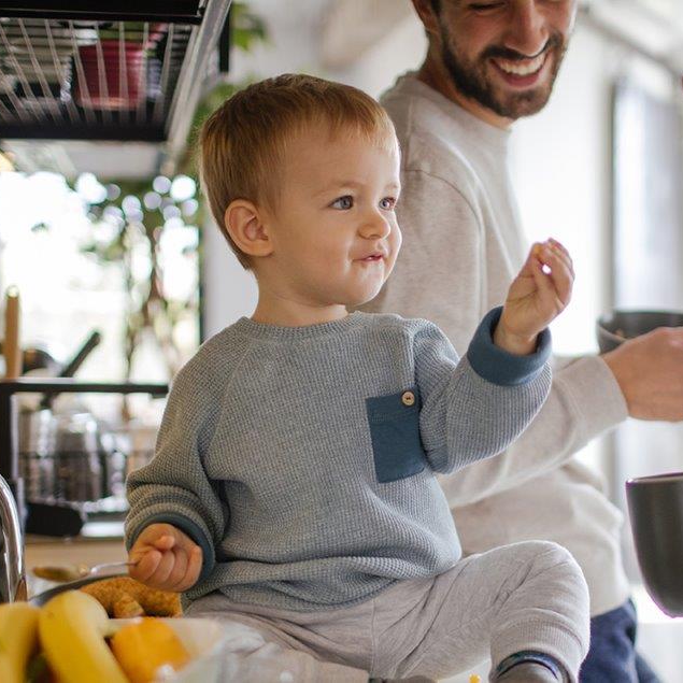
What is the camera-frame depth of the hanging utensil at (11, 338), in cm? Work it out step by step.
Opposite edges: (9, 287), (13, 379)
True size across the line of sight ≈ 14.5 cm
Size in the image = √((13 - 9)² + (379 - 287)²) = 92 px
Focal length ≈ 1130 px
Distance = focal length × true size / size in the image = 1130 × 14.5 / 92 = 178.1 cm
